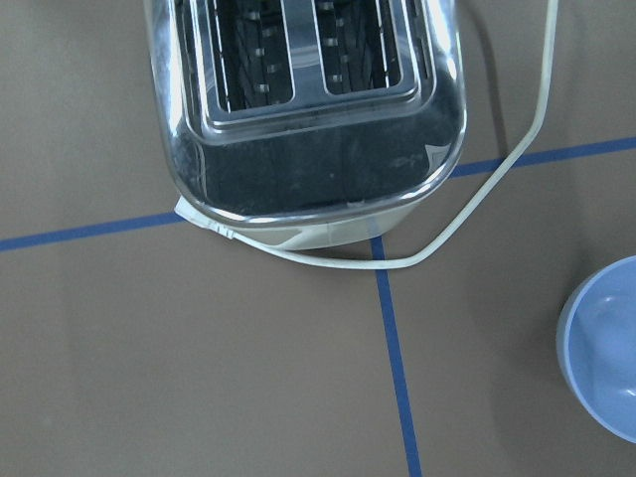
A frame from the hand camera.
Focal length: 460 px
- How far away does pixel (x=67, y=177) sit from the point where this was shot (m)?
- ~0.423 m
- I need to know if pixel (x=21, y=260) is closer than 0.2 m to the camera.
- No
- Where along the depth axis is pixel (x=28, y=128), counting from the camera (m)?
- ~0.429 m
- I need to know: is pixel (x=386, y=365) over 0.8 m from the camera?
- No
- What's the camera depth reading for pixel (x=193, y=368) (m)?
- ~0.401 m
- How far is pixel (x=189, y=190) from me, looking through this camera (m)?
- ~0.228 m
- Check whether the distance from the camera to pixel (x=319, y=453) exceeds 0.22 m.
- Yes
- how far between pixel (x=21, y=260) and pixel (x=386, y=365)
Answer in m.
- ~0.340 m
